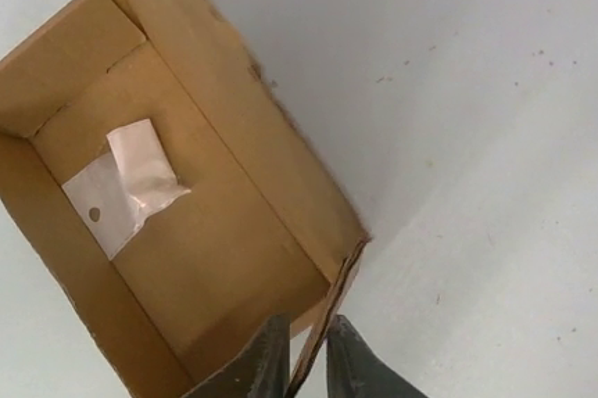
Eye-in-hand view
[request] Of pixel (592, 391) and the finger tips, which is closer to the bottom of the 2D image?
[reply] pixel (592, 391)
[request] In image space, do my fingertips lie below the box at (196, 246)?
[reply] yes
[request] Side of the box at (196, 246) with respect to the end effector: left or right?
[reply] left
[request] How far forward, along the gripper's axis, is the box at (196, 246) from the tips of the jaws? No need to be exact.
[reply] approx. 11 centimetres
